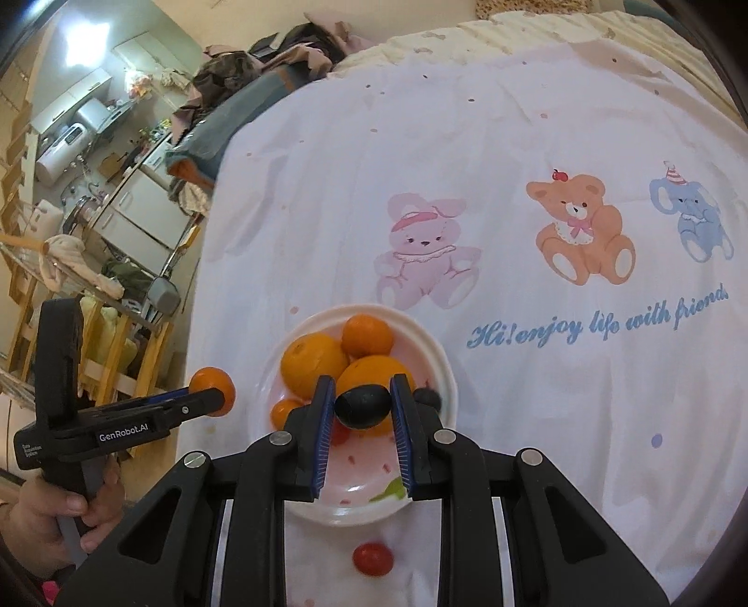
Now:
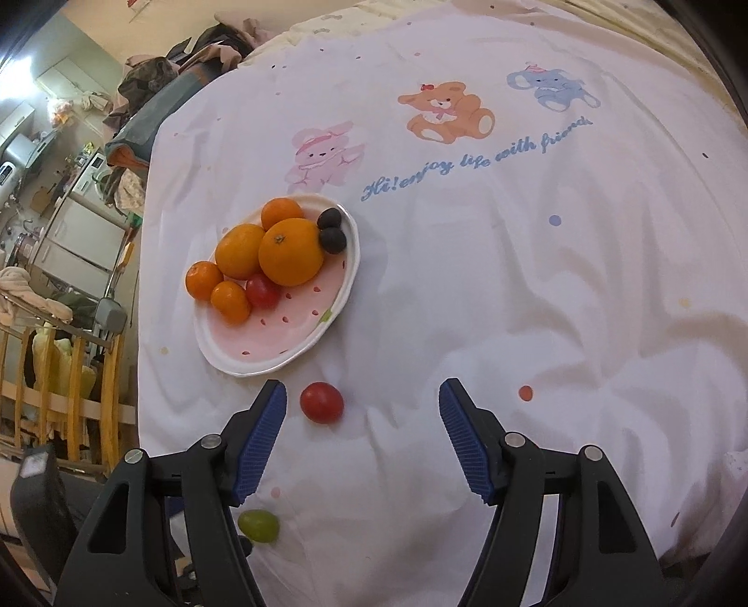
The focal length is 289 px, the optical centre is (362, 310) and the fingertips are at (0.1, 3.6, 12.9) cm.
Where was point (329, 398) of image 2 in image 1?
[381, 558]
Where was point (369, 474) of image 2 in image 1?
out of view
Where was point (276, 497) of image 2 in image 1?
[309, 606]
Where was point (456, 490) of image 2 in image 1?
out of view
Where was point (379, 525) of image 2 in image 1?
out of view
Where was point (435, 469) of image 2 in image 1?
out of view
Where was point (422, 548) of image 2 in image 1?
out of view
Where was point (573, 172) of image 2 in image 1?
[696, 370]
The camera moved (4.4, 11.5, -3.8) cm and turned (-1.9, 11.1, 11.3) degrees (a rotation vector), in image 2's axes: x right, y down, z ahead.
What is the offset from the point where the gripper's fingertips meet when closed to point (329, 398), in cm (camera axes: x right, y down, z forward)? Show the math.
Match in image 1: (381, 558)
Lens distortion: too large to triangulate
Estimated depth ≈ 19.9 cm
Right of the camera ≈ -2.4 cm
Down from the camera ≈ 6.3 cm
From the fingertips = (right, down, depth) - fingertips = (-2.4, 6.3, 19.9) - (0.1, 3.6, 12.9) = (-2.5, 2.7, 7.0) cm
Is that point where the fingertips would close? no
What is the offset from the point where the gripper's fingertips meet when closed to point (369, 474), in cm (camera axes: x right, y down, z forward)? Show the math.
Match in image 1: out of view, so can't triangulate
Estimated depth ≈ 17.2 cm
Right of the camera ≈ 0.4 cm
Down from the camera ≈ 11.0 cm
From the fingertips = (right, down, depth) - fingertips = (0.4, 11.0, 17.2) - (0.1, 3.6, 12.9) = (0.3, 7.4, 4.3) cm
Is that point where the fingertips would close? no
